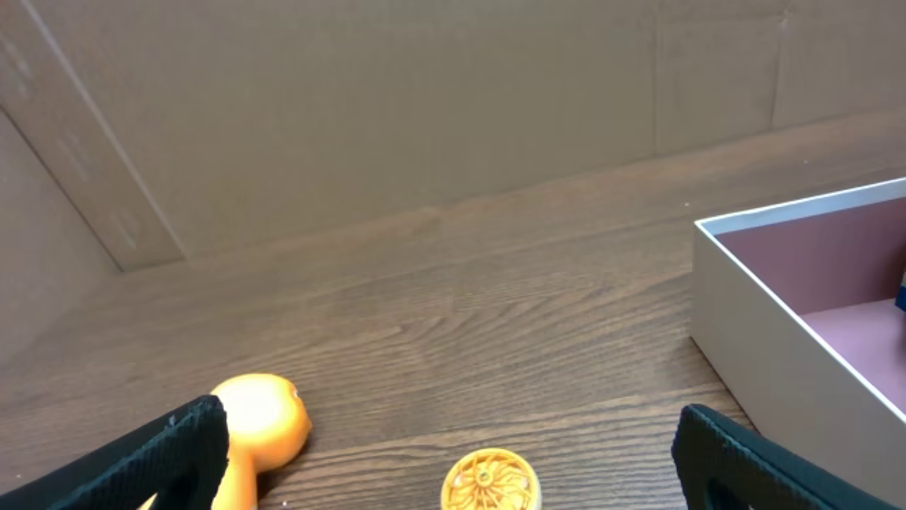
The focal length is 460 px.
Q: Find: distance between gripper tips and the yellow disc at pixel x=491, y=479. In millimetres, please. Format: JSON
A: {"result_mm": 165}
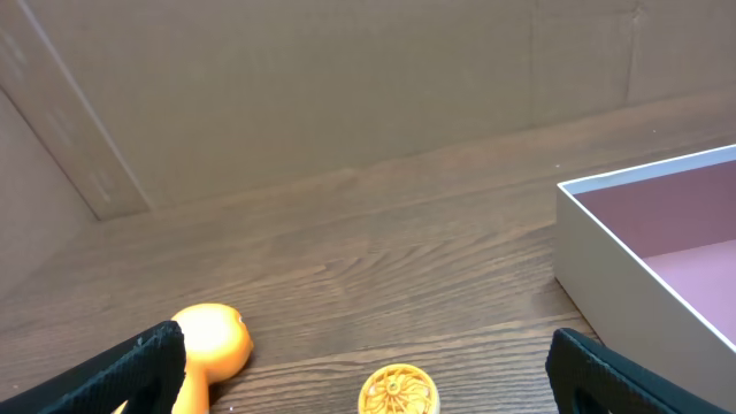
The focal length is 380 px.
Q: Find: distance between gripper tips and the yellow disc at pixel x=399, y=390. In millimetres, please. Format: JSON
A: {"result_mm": 164}
